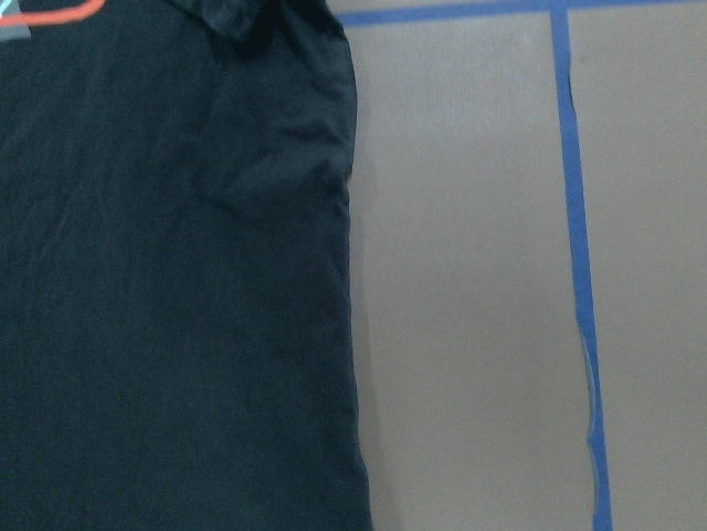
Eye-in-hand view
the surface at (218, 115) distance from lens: 0.31 m
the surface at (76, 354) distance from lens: 0.30 m
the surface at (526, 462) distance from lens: 0.27 m
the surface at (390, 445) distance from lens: 0.28 m
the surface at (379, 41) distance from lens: 0.31 m
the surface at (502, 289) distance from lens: 0.29 m
